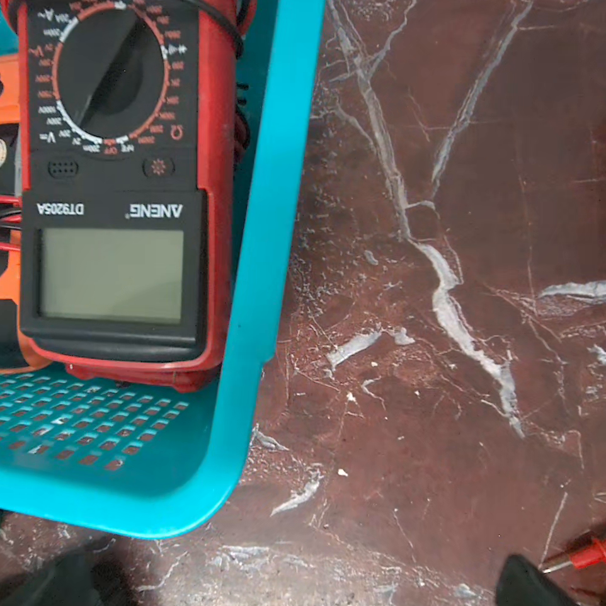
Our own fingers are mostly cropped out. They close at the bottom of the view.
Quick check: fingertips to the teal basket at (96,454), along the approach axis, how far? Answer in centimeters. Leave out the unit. 7.1
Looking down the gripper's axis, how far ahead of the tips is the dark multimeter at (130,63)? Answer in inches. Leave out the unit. 4.9
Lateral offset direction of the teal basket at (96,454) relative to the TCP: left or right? left
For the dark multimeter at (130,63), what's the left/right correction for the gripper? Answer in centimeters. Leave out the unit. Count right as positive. -6.1
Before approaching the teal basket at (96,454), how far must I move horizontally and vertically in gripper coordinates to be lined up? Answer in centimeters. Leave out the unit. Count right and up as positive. (-7.8, -2.9)
